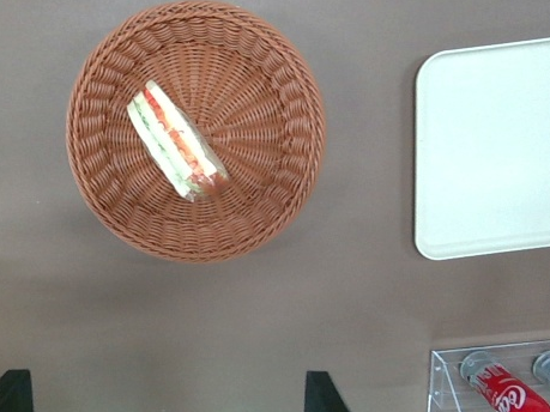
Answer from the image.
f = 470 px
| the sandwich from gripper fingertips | 35.2 centimetres |
